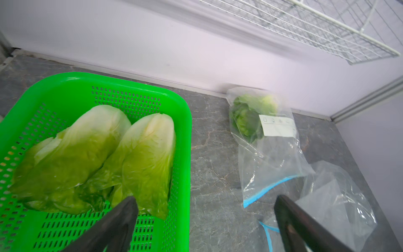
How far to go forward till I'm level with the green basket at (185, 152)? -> 0.146 metres
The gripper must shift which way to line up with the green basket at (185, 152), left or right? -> left
